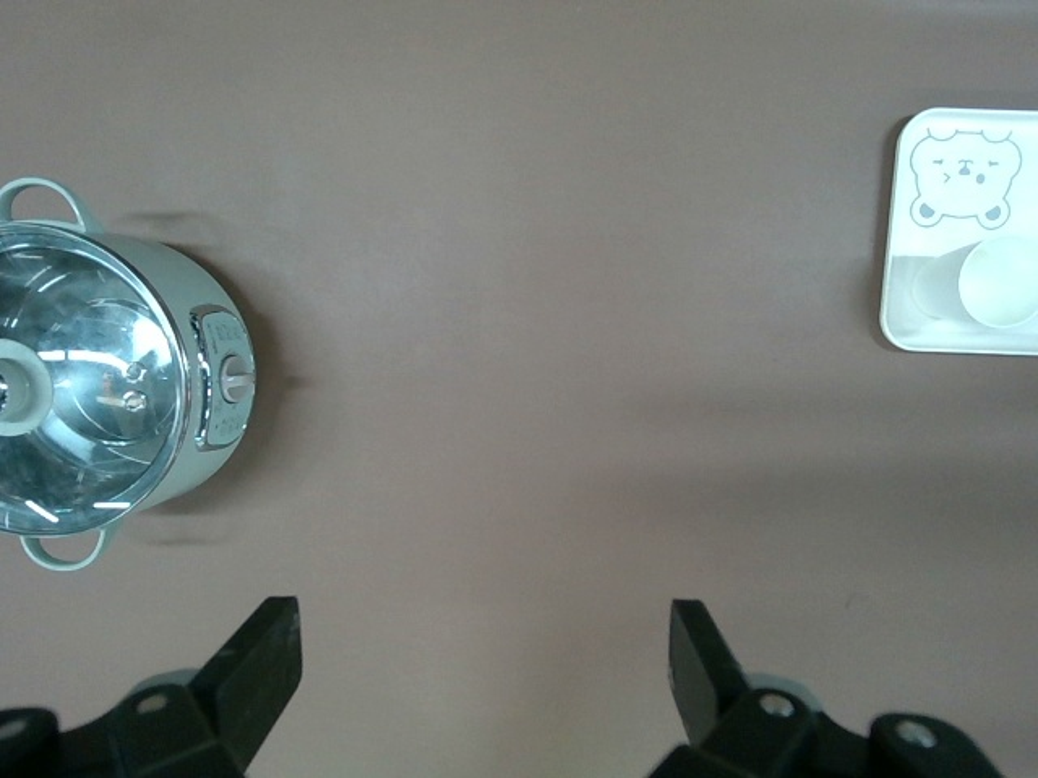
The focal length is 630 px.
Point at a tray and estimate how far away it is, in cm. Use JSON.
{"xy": [965, 227], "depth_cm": 58.4}
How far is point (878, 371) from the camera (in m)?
0.605
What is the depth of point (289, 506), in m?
0.625
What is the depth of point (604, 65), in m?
0.575
